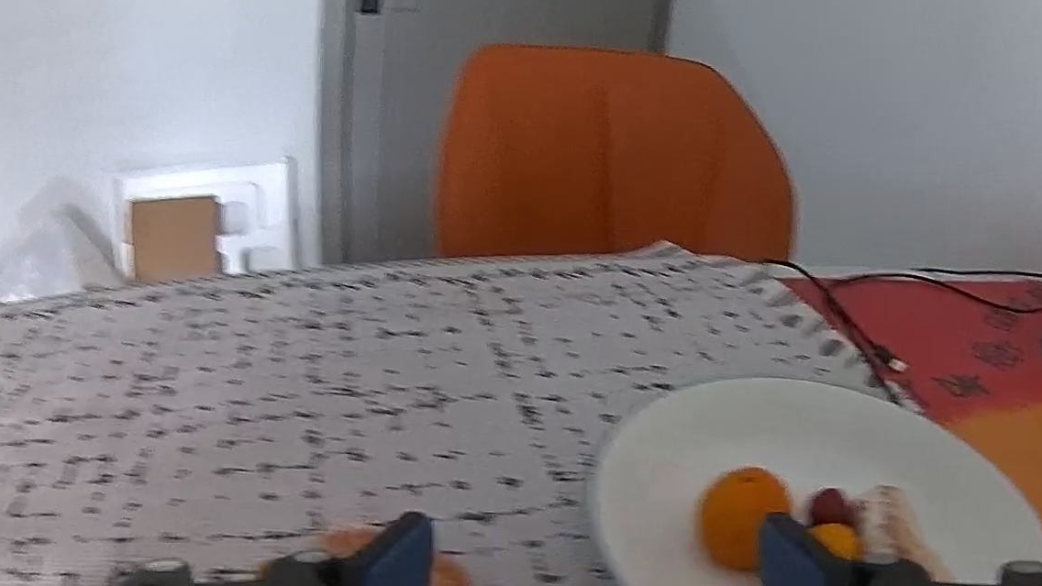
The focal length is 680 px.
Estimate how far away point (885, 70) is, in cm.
101.2
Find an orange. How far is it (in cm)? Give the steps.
Pixel: (735, 504)
Opposite edges: (713, 558), (765, 469)
Apparent span = sqrt((765 - 713)^2 + (558 - 469)^2) = 103 px
True span ≈ 4.2 cm
Distance from the camera = focal length * true span / apparent span = 680 * 4.2 / 103 = 27.7 cm
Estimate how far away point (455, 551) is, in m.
0.27
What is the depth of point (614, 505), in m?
0.26
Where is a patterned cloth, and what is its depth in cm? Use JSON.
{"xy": [67, 443], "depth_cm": 27.3}
